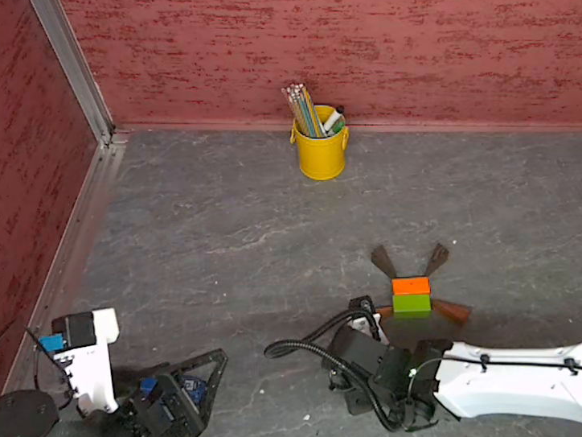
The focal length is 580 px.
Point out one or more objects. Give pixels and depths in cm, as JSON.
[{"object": "orange rectangular block", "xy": [401, 286], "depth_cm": 97.2}, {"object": "dark triangle block", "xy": [380, 256], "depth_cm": 101.3}, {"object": "yellow metal pencil bucket", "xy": [321, 158], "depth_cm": 111.9}]
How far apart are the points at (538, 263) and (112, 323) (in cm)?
73.8
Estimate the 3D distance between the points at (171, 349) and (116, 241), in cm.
24.7
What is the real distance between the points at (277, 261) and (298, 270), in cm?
4.2
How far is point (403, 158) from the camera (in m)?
1.185
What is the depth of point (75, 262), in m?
1.060
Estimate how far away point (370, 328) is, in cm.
78.9
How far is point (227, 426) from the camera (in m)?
0.850
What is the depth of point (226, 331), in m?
0.950
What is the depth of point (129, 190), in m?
1.135
